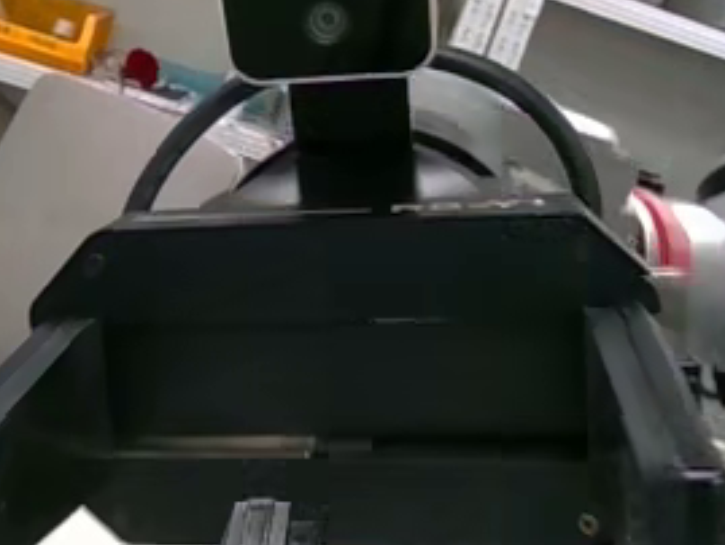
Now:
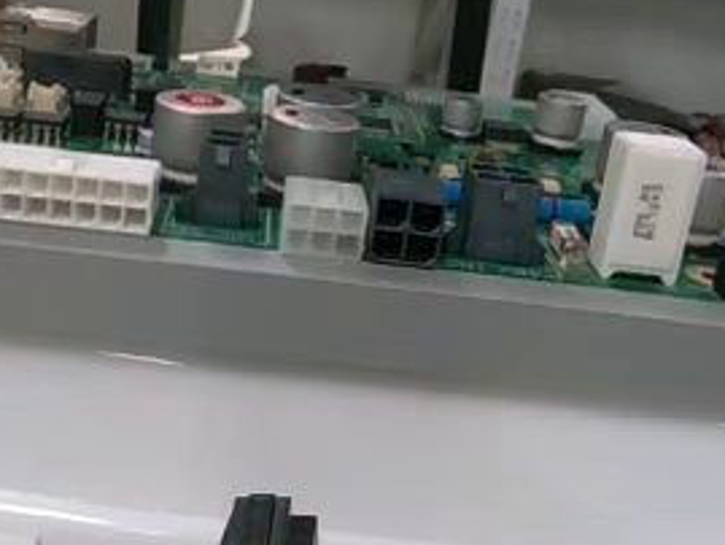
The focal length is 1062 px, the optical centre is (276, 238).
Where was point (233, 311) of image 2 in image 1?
out of view
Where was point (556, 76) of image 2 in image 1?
hidden
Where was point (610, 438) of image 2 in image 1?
out of view
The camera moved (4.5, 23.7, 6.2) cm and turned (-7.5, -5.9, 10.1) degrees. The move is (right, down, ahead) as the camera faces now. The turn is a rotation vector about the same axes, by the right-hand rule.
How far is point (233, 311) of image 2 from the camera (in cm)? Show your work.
In image 1: out of view, so can't triangulate
Depth by eye ≈ 17.5 cm
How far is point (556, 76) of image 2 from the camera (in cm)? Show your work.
In image 1: hidden, so can't triangulate
Depth by eye ≈ 279.0 cm
